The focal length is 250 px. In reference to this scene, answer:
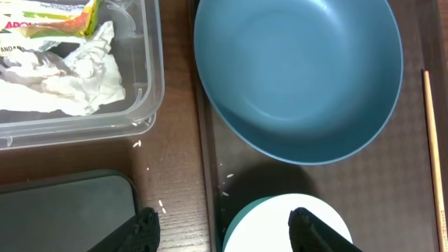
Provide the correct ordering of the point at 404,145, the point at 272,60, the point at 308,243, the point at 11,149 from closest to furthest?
1. the point at 308,243
2. the point at 11,149
3. the point at 272,60
4. the point at 404,145

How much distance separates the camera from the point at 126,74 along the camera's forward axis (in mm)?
233

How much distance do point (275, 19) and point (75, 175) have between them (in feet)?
0.810

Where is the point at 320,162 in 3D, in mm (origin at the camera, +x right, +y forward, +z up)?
(81, 212, -31)

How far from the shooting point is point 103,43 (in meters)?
0.191

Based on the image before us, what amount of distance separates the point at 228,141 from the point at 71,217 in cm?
15.5

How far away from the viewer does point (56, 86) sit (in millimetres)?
187

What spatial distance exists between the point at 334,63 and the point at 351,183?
0.134 m

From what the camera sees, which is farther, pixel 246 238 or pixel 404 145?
pixel 404 145

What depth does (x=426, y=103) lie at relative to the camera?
1.017 feet

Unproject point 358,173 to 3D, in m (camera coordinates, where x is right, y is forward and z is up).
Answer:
(0.152, 0.284, -0.054)

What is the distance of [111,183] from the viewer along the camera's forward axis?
224 mm

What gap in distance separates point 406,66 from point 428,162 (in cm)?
12.0

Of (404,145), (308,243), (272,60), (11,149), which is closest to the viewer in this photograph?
(308,243)

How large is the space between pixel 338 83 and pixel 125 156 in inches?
9.05

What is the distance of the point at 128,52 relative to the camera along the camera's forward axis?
0.768 feet

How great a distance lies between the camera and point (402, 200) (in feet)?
0.969

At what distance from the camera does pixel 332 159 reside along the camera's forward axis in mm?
217

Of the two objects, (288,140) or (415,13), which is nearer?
(288,140)

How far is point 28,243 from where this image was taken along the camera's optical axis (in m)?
0.205

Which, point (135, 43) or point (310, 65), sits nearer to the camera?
point (135, 43)

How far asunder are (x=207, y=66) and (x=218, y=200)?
5.00 inches

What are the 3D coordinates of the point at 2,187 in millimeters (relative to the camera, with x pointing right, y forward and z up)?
(-183, 205, -51)
